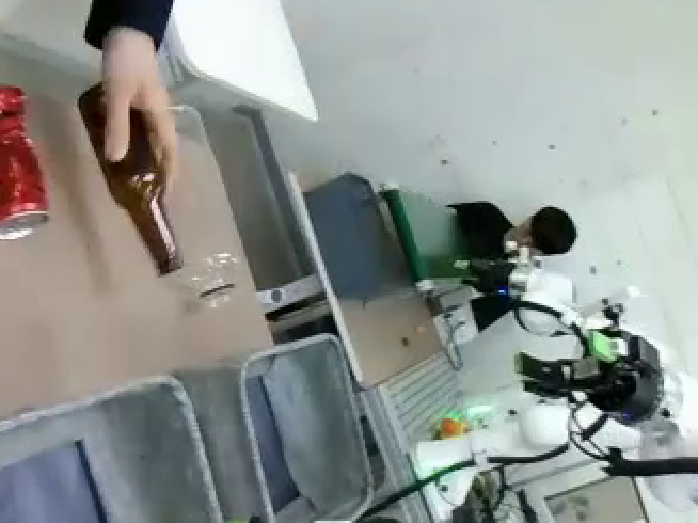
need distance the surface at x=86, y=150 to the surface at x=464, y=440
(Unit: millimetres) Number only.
1410

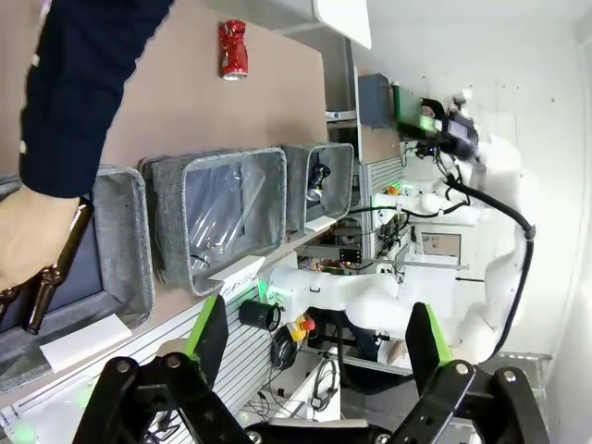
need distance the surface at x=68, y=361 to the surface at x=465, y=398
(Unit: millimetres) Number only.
426

